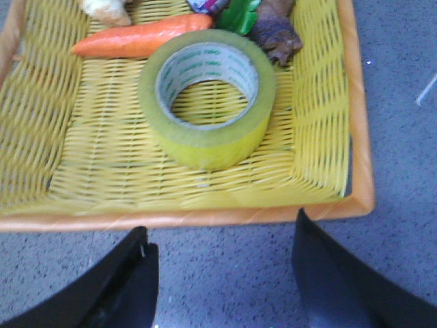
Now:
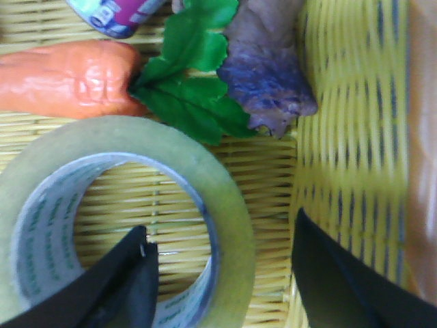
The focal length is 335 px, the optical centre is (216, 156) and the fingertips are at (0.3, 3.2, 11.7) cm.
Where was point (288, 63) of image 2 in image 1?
[286, 21]
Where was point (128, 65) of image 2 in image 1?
[209, 22]
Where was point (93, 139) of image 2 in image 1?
[198, 37]
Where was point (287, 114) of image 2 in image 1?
[287, 48]
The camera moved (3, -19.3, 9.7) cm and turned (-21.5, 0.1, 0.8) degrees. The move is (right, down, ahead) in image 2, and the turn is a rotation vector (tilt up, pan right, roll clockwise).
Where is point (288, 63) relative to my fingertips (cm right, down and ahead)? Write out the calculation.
In image 1: (286, 21)
Lens distortion: small
Without the rotation = (286, 21) rotated by (21.5, -0.1, -0.8) degrees = (301, -163)
Shift in y = -163 - 63 = -226 px
Pixels from centre = -163 - 156 = -319 px
Depth = (focal length * move down - pixels from centre * move ahead) / shift = (335 * (-19.3) - (-319) * 9.7) / (-226) = (-6465.5 - (-3094.3)) / (-226) = -3371.2 / (-226) = 14.9 cm
Right of the camera = (x - centre x) * depth / focal length = (288 - 216) * 14.9 / 335 = 3.2 cm
Down from the camera = (y - centre y) * depth / focal length = (63 - 156) * 14.9 / 335 = -4.1 cm
From the fingertips = (right, down, depth) - fingertips = (3.2, -4.1, 14.9) - (0.3, 3.2, 11.7) = (2.9, -7.3, 3.2) cm
Between the fingers? no
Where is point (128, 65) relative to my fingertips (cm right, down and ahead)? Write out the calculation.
In image 1: (209, 22)
Lens distortion: small
Without the rotation = (209, 22) rotated by (21.5, -0.1, -0.8) degrees = (203, -160)
Shift in y = -160 - 65 = -225 px
Pixels from centre = -160 - 156 = -316 px
Depth = (focal length * move down - pixels from centre * move ahead) / shift = (335 * (-19.3) - (-316) * 9.7) / (-225) = (-6465.5 - (-3065.2)) / (-225) = -3400.3 / (-225) = 15.1 cm
Right of the camera = (x - centre x) * depth / focal length = (128 - 216) * 15.1 / 335 = -4.0 cm
Down from the camera = (y - centre y) * depth / focal length = (65 - 156) * 15.1 / 335 = -4.1 cm
From the fingertips = (right, down, depth) - fingertips = (-4.0, -4.1, 15.1) - (0.3, 3.2, 11.7) = (-4.3, -7.3, 3.4) cm
Between the fingers? no
